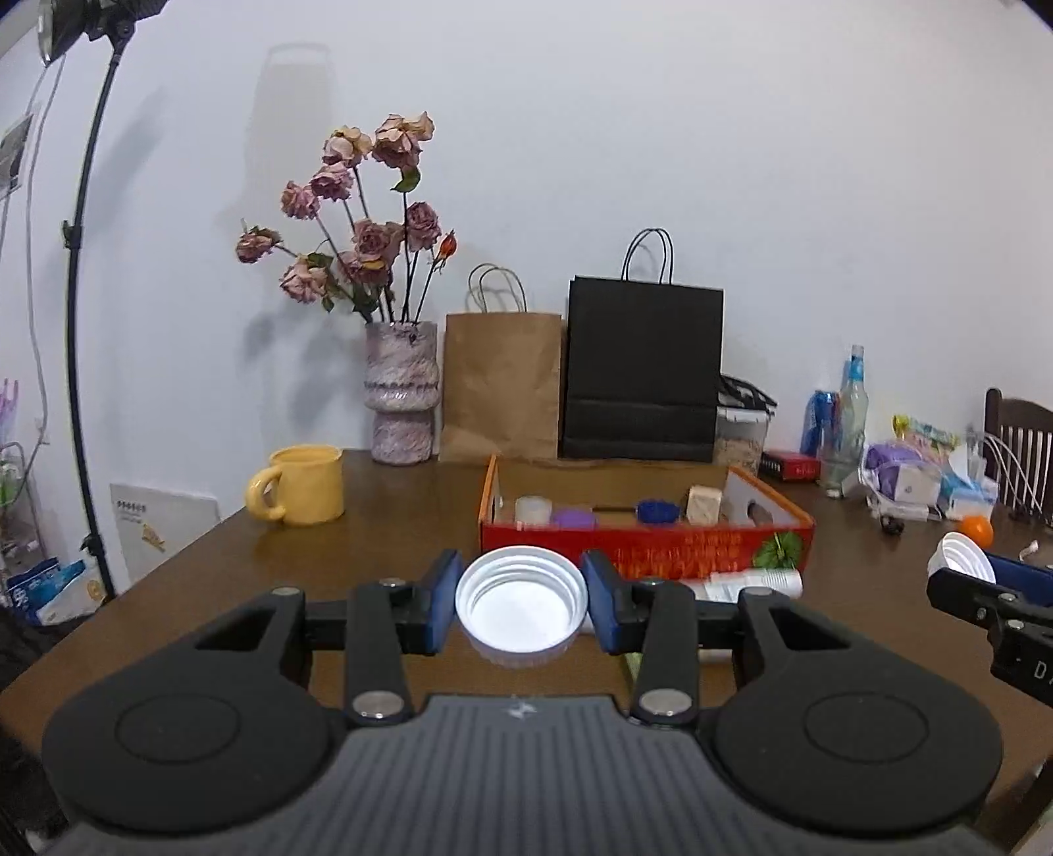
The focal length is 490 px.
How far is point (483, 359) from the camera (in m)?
0.838
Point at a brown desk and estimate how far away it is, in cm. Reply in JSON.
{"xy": [368, 527], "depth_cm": 56.0}
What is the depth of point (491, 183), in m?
0.818
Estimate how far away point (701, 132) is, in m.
0.770
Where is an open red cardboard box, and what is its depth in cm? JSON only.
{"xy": [648, 546], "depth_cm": 41.8}
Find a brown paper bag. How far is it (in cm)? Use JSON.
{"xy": [503, 388], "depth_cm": 83.3}
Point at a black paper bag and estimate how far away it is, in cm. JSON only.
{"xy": [642, 372], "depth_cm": 77.3}
